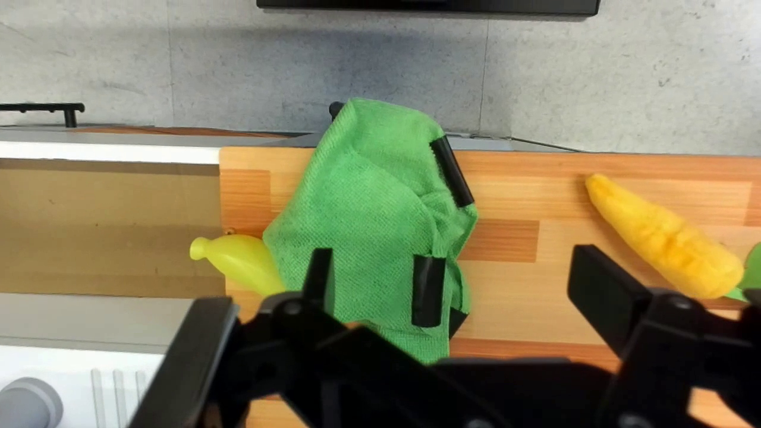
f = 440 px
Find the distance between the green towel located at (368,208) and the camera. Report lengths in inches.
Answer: 10.7 inches.
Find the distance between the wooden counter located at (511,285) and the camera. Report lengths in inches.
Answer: 12.0 inches.
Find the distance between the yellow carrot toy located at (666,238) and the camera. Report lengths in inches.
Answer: 10.0 inches.
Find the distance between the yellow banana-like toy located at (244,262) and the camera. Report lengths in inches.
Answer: 11.8 inches.
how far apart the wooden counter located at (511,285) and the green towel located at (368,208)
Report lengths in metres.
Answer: 0.117 metres.
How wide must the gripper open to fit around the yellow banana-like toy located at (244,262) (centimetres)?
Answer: 3.5 centimetres.
